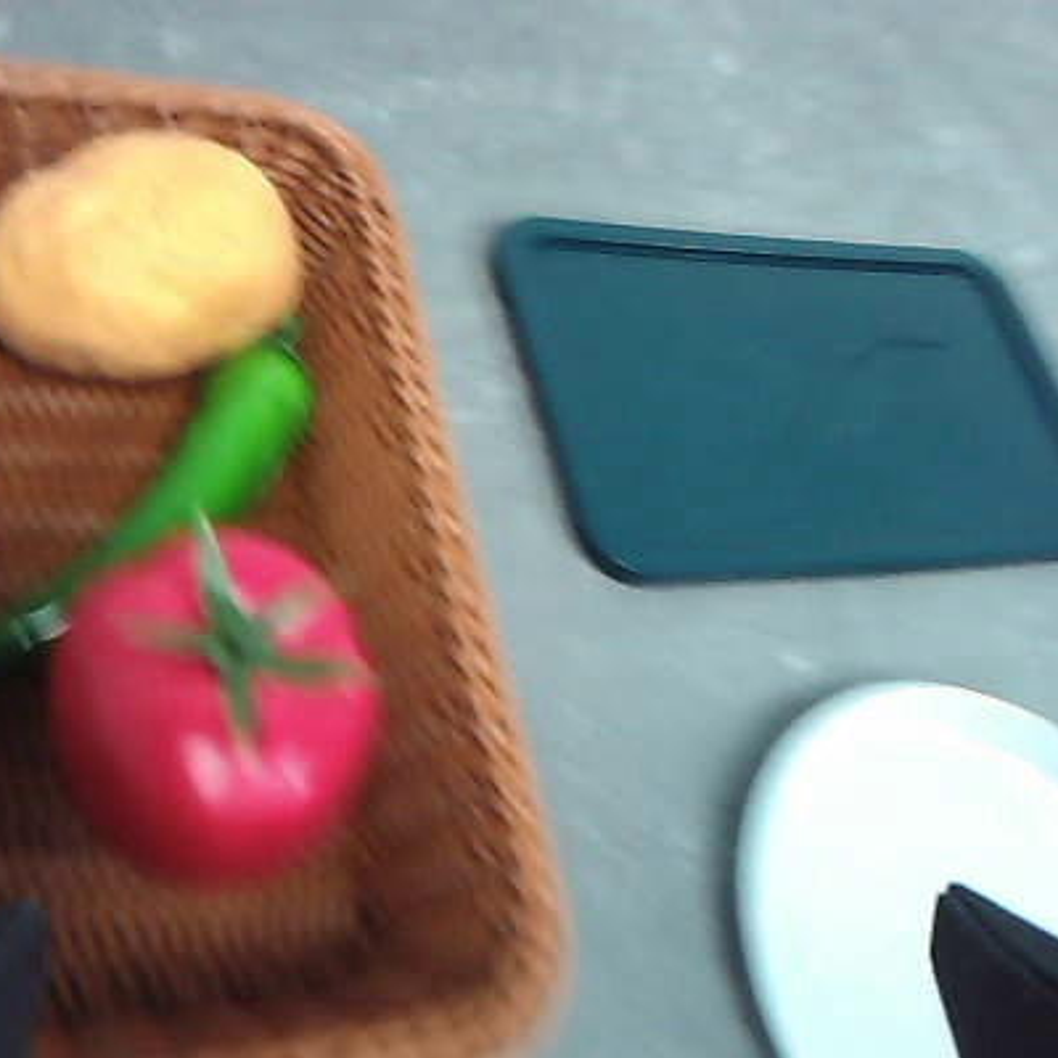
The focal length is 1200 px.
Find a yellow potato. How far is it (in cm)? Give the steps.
Location: (136, 252)
Edges: (137, 130), (137, 379)
Size in pixels = 379 - 130 = 249 px
Physical size ≈ 6.9 cm
Depth = focal length · physical size / size in pixels = 1200 · 6.9 / 249 = 33.3 cm
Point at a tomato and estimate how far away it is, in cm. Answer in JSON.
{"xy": [215, 699], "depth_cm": 26.6}
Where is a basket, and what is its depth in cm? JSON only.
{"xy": [435, 567], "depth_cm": 32.5}
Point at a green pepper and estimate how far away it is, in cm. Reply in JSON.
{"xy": [170, 488], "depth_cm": 33.4}
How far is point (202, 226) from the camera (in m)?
0.339
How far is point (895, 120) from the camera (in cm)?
62.4
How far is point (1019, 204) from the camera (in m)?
0.627
